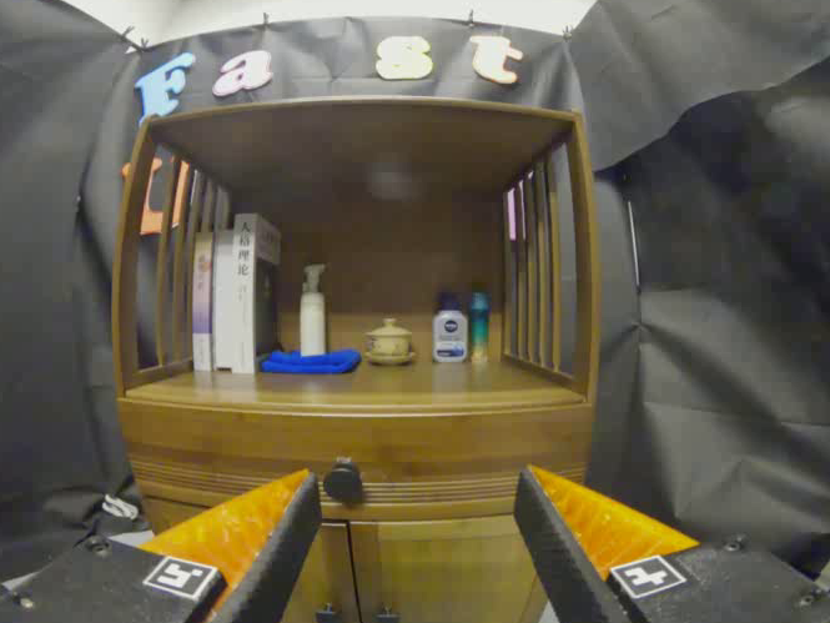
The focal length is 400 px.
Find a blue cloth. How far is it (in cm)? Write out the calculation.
Pixel: (287, 363)
Edge pixels: (263, 361), (358, 361)
Size in the image = 358 - 263 = 95 px
True size ≈ 14.8 cm
Depth = focal length * true size / size in the image = 400 * 14.8 / 95 = 62.3 cm
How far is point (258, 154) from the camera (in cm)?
51.9
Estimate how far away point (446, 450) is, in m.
0.390
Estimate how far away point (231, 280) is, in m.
0.552
